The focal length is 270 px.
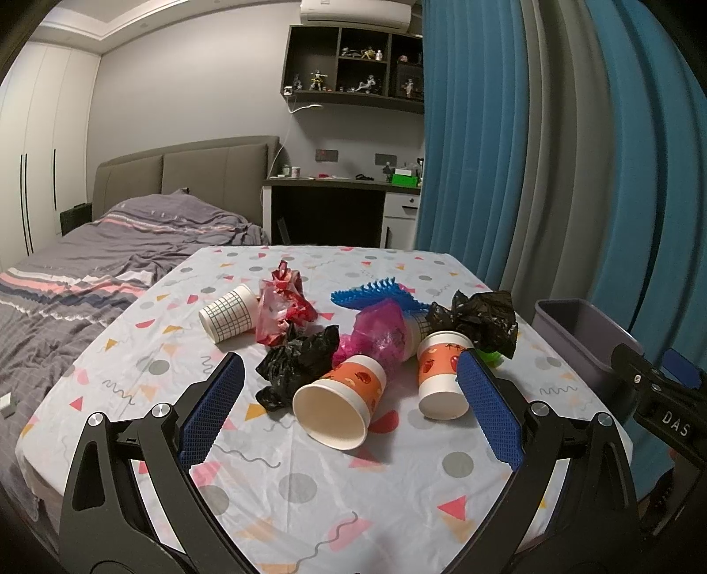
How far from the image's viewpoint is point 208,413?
0.073 meters

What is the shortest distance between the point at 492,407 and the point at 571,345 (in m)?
0.411

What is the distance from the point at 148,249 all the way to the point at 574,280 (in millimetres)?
1629

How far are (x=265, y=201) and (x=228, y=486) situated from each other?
1513 millimetres

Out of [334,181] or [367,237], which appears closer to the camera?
[334,181]

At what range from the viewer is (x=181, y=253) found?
98.5 cm

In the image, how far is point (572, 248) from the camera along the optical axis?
0.497 meters

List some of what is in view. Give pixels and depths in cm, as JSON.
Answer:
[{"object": "table", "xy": [335, 494], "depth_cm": 17.5}, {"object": "red wrapper", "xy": [285, 304], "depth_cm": 37.1}]

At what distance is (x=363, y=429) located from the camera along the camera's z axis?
20.5cm

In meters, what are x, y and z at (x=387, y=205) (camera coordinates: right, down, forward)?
(0.217, -0.445, 1.548)

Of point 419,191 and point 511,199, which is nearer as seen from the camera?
point 511,199

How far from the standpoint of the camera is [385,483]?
187 millimetres

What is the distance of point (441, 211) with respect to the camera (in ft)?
4.010

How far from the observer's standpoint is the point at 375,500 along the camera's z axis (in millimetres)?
171

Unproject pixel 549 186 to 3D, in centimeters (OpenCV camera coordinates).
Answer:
(51.4, -24.3, 52.7)

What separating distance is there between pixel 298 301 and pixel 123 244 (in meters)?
1.422

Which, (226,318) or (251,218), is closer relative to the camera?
(226,318)

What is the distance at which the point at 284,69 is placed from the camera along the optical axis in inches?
54.23
